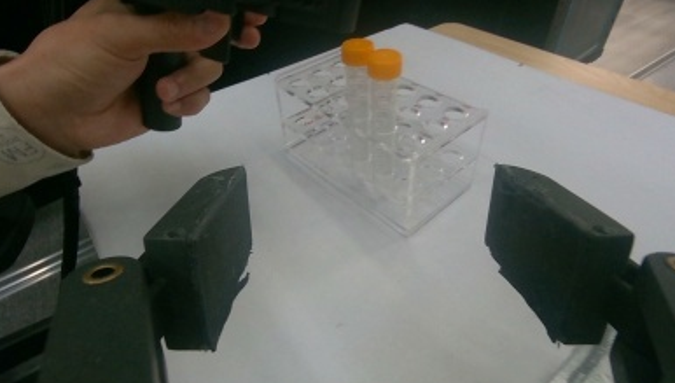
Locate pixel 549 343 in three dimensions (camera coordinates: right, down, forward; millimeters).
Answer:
(123, 88, 216)

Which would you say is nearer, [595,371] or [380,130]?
[595,371]

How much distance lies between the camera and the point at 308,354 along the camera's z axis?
0.722 ft

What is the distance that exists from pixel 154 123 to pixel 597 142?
0.374m

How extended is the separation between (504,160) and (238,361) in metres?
0.270

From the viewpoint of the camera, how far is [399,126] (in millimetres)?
261

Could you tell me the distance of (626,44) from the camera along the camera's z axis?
2107 mm

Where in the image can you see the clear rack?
(383,153)

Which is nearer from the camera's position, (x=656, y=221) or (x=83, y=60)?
(x=83, y=60)

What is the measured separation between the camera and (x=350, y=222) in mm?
294

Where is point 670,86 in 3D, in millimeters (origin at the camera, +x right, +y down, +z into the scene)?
(1564, -492, 1757)

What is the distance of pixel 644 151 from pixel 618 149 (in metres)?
0.022

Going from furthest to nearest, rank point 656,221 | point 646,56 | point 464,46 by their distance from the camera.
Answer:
point 646,56, point 464,46, point 656,221

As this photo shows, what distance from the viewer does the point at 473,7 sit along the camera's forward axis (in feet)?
4.196

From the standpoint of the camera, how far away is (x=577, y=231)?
71mm

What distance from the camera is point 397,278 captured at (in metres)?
0.254

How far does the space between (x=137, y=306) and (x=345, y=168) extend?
0.834 feet

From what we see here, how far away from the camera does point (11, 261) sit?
27.3cm
